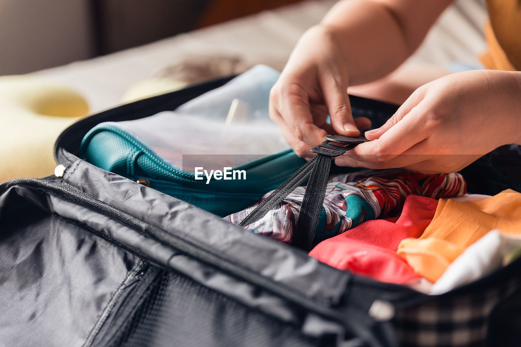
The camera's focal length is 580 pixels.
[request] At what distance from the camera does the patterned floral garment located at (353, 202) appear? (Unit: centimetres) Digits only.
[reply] 63.0
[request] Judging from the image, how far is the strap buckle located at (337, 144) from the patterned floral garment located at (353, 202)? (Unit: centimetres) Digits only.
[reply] 6.7
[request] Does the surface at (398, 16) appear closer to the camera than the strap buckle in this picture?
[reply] no
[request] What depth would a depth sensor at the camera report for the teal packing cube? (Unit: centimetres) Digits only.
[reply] 71.8
